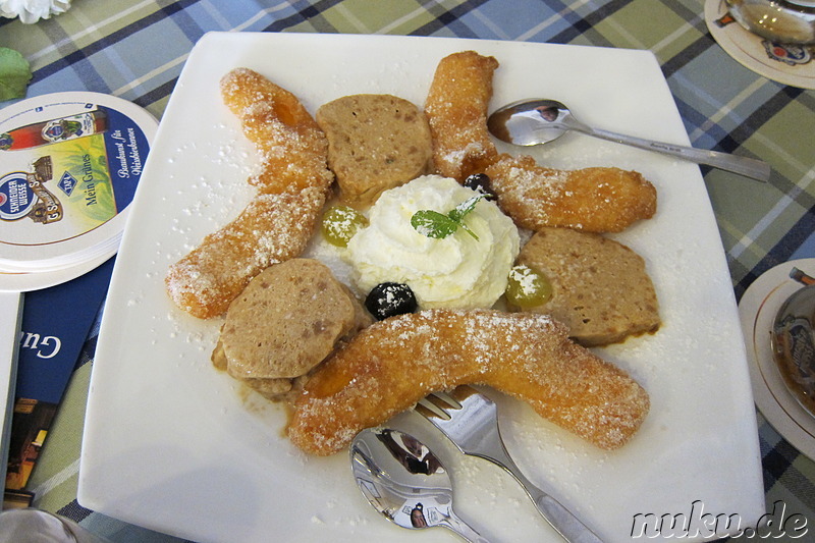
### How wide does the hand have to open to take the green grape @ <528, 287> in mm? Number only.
20

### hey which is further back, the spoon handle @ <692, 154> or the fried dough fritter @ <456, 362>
spoon handle

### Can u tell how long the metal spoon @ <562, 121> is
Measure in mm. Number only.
149

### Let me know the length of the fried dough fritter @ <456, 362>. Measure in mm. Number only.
139

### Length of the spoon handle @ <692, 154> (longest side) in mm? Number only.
101

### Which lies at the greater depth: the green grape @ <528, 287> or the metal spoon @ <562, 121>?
metal spoon

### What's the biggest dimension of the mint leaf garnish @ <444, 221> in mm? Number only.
33

